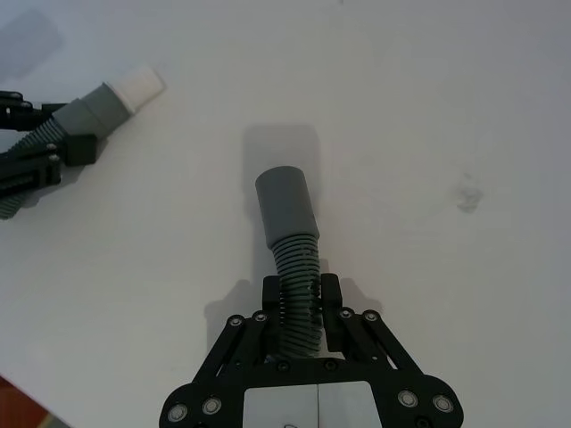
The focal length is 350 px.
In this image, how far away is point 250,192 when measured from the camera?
219 mm

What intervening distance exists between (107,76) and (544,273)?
309mm

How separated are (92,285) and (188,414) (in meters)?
0.140

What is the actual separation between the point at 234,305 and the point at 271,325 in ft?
0.181

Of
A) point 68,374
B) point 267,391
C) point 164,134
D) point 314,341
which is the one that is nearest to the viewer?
point 267,391

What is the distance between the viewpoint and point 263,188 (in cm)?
18.4

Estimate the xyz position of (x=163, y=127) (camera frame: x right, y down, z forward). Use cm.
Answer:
(-8.3, -5.8, 23.5)

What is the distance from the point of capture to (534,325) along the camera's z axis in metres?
0.188

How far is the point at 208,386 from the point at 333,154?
6.12 inches

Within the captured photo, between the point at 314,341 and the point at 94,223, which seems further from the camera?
the point at 94,223

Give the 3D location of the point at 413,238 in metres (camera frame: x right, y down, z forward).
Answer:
(0.074, 0.014, 0.205)

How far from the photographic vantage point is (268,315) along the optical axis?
152mm

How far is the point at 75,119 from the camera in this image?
0.209 metres

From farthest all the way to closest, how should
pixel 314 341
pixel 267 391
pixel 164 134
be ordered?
pixel 164 134 → pixel 314 341 → pixel 267 391

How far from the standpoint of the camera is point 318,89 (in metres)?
0.234

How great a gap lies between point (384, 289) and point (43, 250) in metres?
0.208

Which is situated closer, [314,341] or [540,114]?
[314,341]

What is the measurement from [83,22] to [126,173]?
132mm

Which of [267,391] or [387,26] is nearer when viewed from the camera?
[267,391]

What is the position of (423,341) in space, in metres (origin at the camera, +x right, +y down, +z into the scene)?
(0.074, 0.070, 0.189)

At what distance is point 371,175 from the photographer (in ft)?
0.711

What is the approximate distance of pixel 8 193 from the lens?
0.619 ft

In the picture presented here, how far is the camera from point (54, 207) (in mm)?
222
